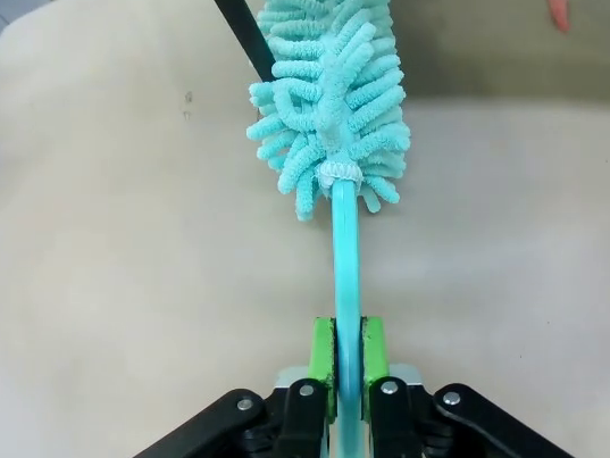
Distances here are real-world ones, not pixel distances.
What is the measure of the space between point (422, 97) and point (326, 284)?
12.5 cm

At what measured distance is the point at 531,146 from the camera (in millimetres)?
207

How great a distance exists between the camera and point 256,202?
25.3cm

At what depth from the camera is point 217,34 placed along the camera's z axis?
294mm

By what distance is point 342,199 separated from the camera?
0.486 feet

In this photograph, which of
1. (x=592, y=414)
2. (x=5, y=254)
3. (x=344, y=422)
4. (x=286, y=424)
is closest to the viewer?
(x=286, y=424)

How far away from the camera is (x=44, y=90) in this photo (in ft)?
1.16

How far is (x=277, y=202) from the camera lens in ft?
0.82

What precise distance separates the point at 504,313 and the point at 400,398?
127 millimetres

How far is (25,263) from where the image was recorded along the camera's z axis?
31.5cm

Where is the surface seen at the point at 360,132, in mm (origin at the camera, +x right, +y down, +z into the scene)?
(21, -37, 155)

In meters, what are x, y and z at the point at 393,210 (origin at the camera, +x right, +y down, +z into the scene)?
(0.049, -0.010, 0.226)

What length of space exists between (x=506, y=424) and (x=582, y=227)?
0.15m

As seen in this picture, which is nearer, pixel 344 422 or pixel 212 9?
pixel 344 422

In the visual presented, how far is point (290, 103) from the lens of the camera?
0.15 meters

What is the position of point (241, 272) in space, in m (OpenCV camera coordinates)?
(-0.038, 0.026, 0.247)

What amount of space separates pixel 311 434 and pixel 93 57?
38.6cm

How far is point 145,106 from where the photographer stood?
11.79 inches

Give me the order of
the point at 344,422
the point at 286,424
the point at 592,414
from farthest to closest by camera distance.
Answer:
the point at 592,414 > the point at 344,422 > the point at 286,424

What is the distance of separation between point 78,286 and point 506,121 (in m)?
0.32

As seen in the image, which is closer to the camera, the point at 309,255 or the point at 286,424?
the point at 286,424

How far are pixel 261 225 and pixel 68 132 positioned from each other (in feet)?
0.72

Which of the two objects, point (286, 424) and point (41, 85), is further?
point (41, 85)
